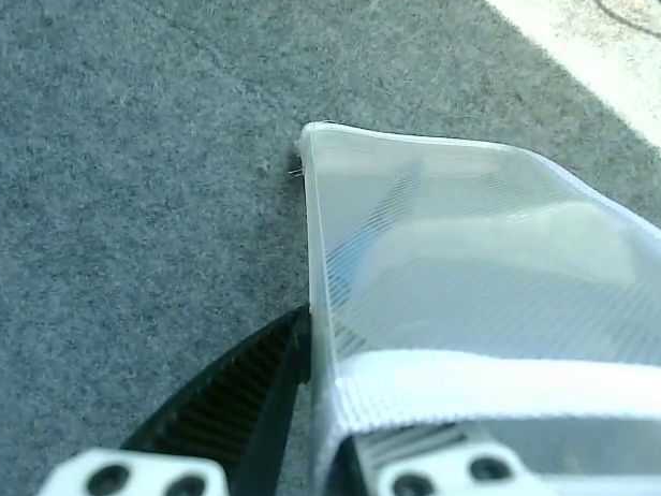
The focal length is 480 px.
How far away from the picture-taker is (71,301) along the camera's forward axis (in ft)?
0.908

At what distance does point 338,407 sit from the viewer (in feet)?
0.313

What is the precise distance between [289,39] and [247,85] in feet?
0.117

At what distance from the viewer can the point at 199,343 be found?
0.278m

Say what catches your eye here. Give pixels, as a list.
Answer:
- white mesh pouch (476, 281)

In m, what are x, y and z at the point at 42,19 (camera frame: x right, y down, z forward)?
(-0.166, -0.131, 0.277)

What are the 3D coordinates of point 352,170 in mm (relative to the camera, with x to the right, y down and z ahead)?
(11, -40, 252)

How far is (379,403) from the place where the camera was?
3.74 inches

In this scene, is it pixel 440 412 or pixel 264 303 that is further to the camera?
pixel 264 303

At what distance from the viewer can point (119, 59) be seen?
27.8cm

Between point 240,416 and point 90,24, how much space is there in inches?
10.65

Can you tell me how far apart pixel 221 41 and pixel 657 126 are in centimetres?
25.5

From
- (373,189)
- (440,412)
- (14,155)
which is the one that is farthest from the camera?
(14,155)

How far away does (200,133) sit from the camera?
0.912ft

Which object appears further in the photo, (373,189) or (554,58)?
(554,58)

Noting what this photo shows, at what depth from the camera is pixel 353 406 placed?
0.095 m

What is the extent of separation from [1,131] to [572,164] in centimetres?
32.8

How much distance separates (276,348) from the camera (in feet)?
0.401
